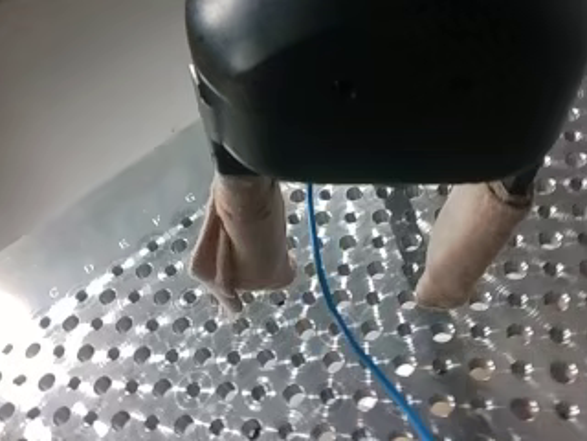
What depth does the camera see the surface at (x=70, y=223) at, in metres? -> 0.307 metres
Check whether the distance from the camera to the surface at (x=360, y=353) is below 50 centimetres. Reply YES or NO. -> YES
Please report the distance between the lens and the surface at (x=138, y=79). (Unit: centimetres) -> 159.0 centimetres
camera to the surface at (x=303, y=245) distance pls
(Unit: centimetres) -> 25.7 centimetres
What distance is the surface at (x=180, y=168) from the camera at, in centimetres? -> 31.0 centimetres
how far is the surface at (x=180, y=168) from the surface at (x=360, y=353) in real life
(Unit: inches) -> 5.9 inches
